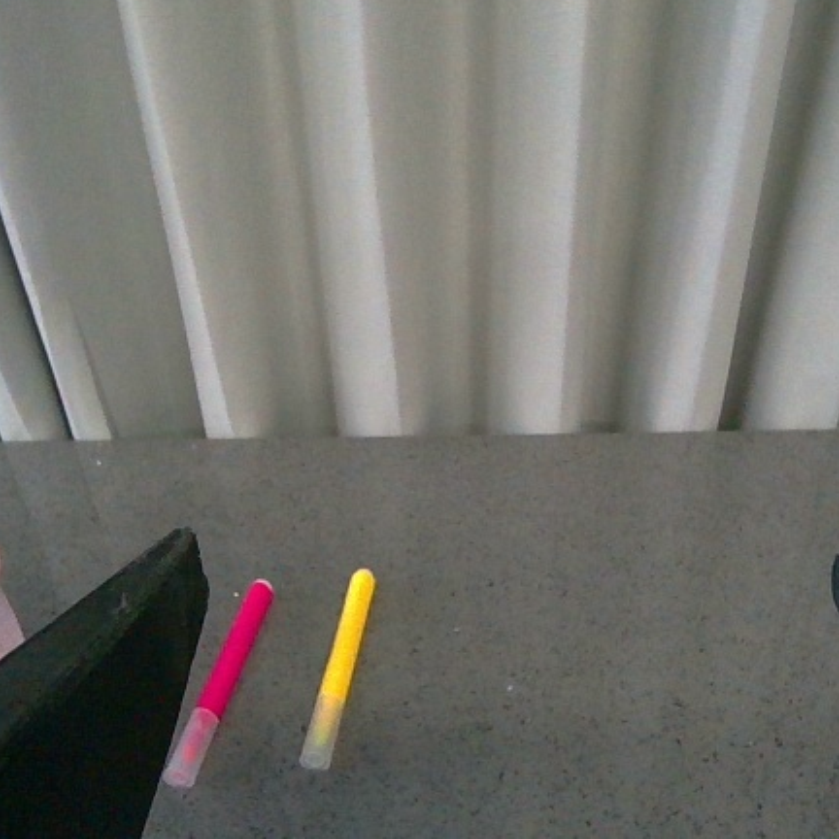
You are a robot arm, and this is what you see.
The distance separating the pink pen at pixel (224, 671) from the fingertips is 37.6 cm.
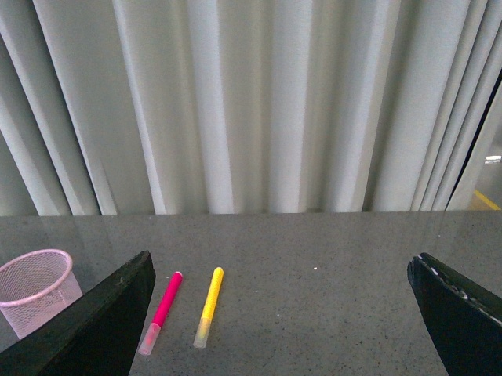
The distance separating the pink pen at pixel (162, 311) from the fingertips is 37.5 cm.
